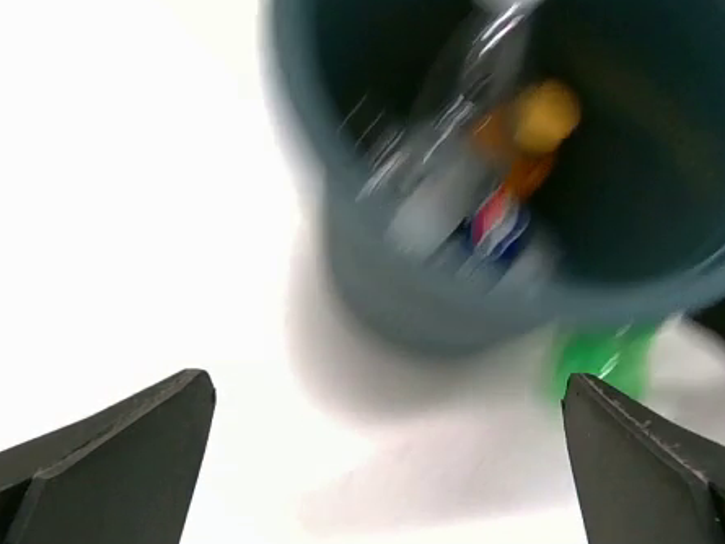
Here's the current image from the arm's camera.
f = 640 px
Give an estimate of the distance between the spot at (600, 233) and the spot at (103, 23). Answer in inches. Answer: Around 15.3 inches
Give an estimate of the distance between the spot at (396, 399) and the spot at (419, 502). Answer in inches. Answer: Around 2.7 inches
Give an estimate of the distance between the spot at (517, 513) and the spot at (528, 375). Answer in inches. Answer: Around 3.8 inches
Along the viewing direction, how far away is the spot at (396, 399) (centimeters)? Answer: Around 43.3 centimeters
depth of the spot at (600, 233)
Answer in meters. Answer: Around 0.386 meters
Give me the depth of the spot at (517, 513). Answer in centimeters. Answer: Around 41.7 centimeters
